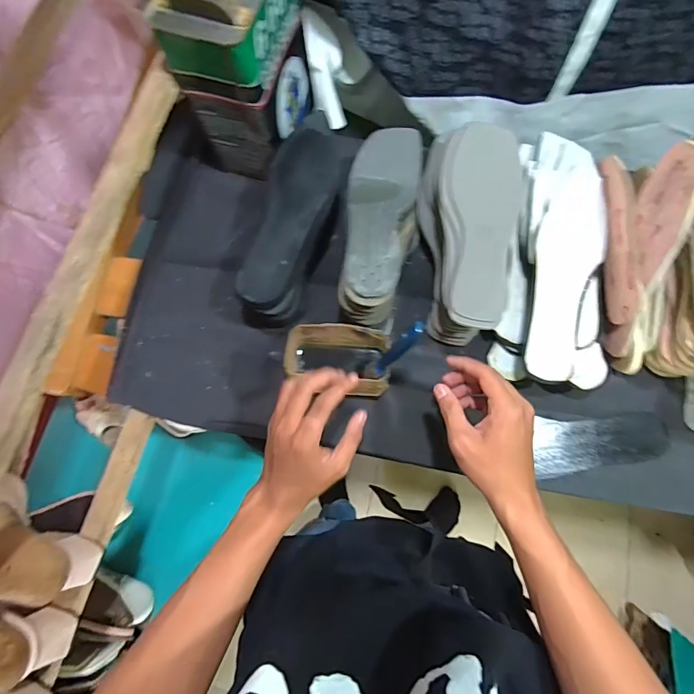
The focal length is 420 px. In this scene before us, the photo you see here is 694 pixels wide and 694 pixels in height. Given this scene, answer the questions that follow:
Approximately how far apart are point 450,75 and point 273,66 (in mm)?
337

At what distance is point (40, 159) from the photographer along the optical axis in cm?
80.8

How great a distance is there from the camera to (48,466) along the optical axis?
842mm

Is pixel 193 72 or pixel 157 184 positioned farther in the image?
pixel 157 184

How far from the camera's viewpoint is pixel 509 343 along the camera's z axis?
0.54 meters

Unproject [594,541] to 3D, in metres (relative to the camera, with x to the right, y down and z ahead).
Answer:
(0.759, 0.587, 1.291)

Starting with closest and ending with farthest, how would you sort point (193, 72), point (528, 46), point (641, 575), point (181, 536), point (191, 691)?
point (191, 691) → point (193, 72) → point (528, 46) → point (181, 536) → point (641, 575)

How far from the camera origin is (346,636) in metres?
0.33

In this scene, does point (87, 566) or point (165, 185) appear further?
point (165, 185)

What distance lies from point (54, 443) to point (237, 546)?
2.049ft

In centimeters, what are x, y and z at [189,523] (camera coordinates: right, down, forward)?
(-28.7, 31.9, 79.2)

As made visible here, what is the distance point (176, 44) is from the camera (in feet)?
1.36

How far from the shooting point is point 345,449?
436 mm

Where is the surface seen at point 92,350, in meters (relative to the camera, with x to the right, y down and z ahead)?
(-0.362, 0.001, 0.603)

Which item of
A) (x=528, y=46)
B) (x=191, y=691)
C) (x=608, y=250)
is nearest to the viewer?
(x=191, y=691)

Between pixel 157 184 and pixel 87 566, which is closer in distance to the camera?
pixel 87 566

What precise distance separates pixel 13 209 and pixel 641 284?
1036mm

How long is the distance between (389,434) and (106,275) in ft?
1.51

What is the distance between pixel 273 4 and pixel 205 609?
1.968ft

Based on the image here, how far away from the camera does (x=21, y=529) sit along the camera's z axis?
20.67 inches

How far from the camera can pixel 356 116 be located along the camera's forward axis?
0.86 m

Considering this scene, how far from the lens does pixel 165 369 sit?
0.58 meters

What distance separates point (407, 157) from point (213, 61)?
0.24 m
